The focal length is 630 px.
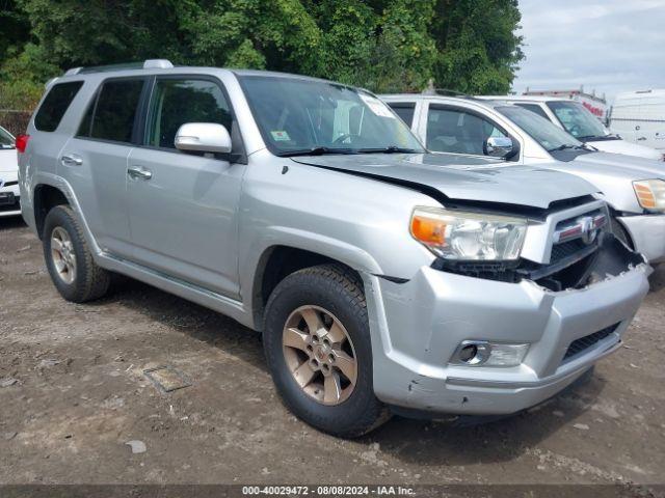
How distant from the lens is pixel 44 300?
5402mm

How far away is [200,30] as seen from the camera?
13070 mm

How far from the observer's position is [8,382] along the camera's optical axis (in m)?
3.78

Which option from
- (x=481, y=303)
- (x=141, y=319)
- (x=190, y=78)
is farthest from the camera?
(x=141, y=319)

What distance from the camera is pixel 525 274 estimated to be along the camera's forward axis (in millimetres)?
2680

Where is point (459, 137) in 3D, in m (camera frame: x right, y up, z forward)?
(1.36, 1.20, 6.73)

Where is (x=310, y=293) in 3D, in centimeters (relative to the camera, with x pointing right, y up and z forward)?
(-11, -21, 304)

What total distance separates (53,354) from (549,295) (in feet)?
10.6

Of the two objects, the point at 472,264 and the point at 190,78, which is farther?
the point at 190,78

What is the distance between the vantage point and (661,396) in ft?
12.6

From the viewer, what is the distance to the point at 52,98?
5.43 m

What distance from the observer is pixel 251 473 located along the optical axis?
289 cm

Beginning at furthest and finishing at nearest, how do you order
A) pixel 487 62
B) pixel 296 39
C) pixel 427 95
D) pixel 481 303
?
pixel 487 62 → pixel 296 39 → pixel 427 95 → pixel 481 303

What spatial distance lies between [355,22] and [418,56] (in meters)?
1.86

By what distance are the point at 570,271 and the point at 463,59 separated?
19634 mm

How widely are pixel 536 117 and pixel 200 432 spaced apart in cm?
544

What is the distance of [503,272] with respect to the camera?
2.68m

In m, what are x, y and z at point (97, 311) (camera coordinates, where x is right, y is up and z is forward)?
(-1.92, -0.51, 5.11)

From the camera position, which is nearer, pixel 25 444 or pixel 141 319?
pixel 25 444

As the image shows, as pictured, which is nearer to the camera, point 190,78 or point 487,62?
point 190,78

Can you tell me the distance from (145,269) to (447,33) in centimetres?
2017

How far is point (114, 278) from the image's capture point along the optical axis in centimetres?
528

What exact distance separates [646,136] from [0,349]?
54.1 ft
